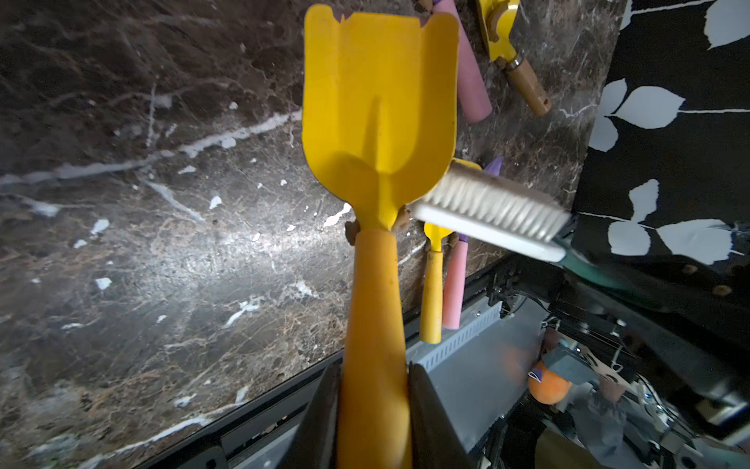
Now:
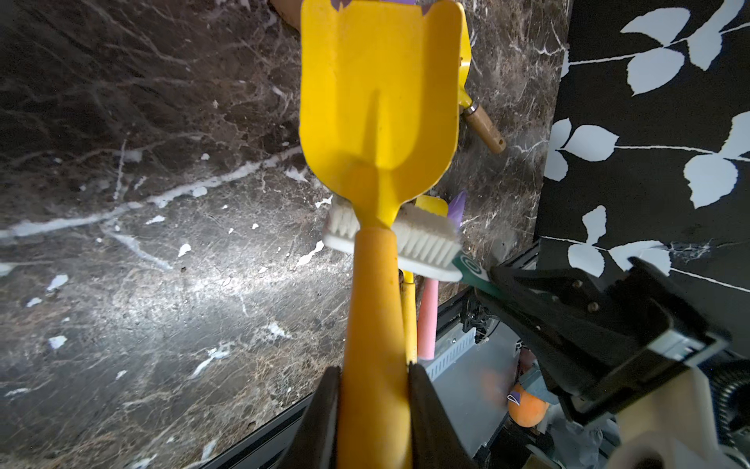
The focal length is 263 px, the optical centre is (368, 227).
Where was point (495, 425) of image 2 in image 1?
[514, 400]
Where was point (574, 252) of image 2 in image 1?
[615, 230]
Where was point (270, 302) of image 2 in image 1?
[298, 261]
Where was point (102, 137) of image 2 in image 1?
[132, 80]
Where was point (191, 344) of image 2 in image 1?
[224, 296]
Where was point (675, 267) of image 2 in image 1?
[737, 249]
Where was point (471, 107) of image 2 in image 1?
[515, 60]
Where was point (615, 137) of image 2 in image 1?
[681, 100]
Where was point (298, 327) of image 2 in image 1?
[324, 287]
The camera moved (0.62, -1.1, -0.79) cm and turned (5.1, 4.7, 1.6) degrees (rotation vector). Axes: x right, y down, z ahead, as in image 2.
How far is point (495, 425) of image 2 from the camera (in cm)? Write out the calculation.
Same point in image 1: (514, 400)
Lens distortion: small, but non-square pixels can throw off triangulation
Depth ≈ 78.8 cm
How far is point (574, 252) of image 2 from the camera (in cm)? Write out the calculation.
Same point in image 1: (615, 230)
Lens distortion: small
With the camera's turn undone = (615, 230) rotated by (-5.1, -4.7, -1.6) degrees = (578, 246)
Disparity in y = 246 - 252 = -6 px, too small to triangulate
Depth ≈ 68.0 cm
